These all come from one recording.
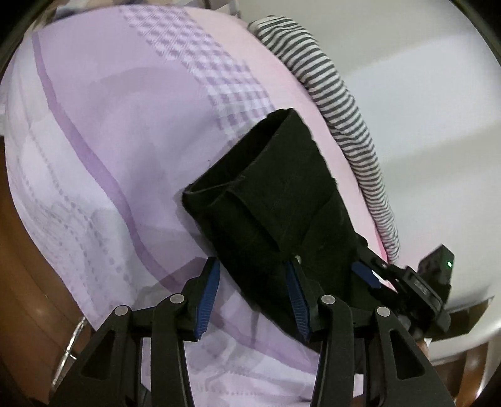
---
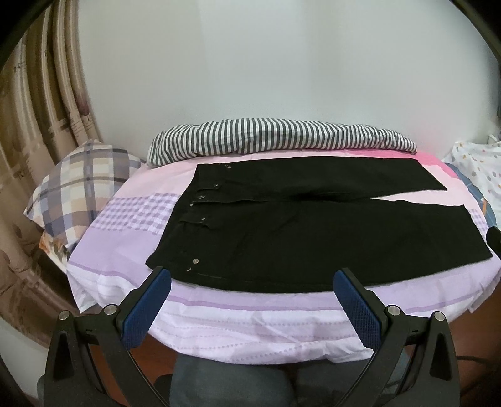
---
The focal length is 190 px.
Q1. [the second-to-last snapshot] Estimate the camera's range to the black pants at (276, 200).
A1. About 12.9 cm from the camera.

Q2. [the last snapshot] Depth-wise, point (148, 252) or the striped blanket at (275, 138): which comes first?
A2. Point (148, 252).

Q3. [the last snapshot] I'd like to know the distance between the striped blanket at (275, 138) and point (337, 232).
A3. 36.1 cm or so.

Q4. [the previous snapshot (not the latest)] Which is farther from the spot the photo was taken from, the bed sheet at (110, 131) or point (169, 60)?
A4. It's point (169, 60).

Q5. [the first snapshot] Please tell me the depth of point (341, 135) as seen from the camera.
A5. Approximately 42.1 cm.

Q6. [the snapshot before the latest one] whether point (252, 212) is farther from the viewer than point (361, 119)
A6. no

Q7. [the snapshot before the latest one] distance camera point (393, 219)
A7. I'd estimate 56.2 cm.

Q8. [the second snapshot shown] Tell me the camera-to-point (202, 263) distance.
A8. Around 29.3 cm.

